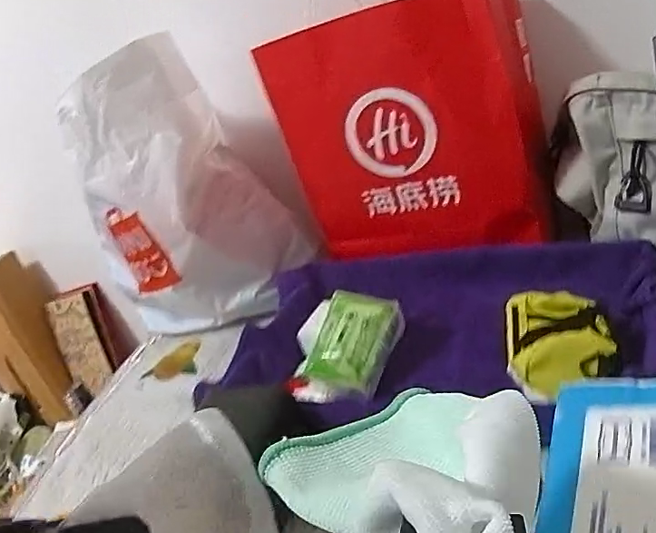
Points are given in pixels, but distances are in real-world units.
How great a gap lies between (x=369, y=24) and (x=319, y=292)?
0.260 meters

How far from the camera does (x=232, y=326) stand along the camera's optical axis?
0.618m

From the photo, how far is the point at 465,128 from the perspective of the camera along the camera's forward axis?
1.524ft

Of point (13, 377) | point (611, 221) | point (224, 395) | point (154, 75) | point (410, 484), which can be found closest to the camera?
point (410, 484)

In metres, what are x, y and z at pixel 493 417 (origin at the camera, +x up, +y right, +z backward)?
(-0.038, 0.041, -0.132)

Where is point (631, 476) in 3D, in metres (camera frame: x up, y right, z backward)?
(-0.091, 0.134, -0.208)

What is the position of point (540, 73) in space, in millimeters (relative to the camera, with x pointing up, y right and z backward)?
(207, 202, -522)

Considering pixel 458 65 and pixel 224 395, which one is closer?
pixel 224 395

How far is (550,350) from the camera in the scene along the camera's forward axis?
323 mm

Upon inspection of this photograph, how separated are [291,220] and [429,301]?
189mm

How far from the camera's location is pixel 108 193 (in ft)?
1.800

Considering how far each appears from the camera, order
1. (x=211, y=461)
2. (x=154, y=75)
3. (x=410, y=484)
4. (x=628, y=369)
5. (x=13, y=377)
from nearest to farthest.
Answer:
(x=410, y=484) → (x=211, y=461) → (x=628, y=369) → (x=154, y=75) → (x=13, y=377)

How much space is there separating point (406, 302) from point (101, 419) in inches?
13.98

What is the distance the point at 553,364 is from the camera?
321 millimetres

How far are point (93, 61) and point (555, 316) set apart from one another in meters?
0.717

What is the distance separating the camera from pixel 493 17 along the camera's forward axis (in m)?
0.414

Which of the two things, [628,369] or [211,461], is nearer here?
[211,461]

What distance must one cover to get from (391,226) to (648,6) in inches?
13.45

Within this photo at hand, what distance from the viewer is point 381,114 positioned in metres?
0.489

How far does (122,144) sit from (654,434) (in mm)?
509

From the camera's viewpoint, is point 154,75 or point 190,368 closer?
point 154,75

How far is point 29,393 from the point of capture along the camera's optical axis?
1.128 m

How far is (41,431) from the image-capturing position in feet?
3.677
